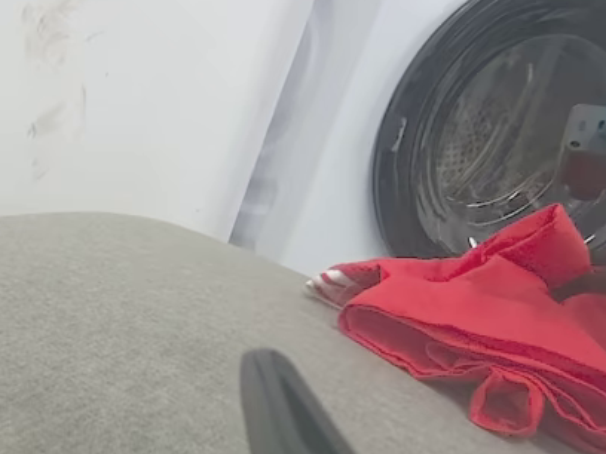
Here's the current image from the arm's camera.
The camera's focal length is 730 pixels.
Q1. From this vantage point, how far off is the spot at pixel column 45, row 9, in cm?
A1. Roughly 64.8 cm

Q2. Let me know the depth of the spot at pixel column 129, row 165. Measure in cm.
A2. Roughly 85.8 cm

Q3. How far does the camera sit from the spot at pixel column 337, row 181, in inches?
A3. Roughly 45.3 in

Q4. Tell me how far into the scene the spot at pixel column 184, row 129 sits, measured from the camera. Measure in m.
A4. Roughly 0.946 m

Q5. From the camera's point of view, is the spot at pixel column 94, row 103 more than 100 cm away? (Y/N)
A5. N

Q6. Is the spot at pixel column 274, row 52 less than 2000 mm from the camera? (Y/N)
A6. Y

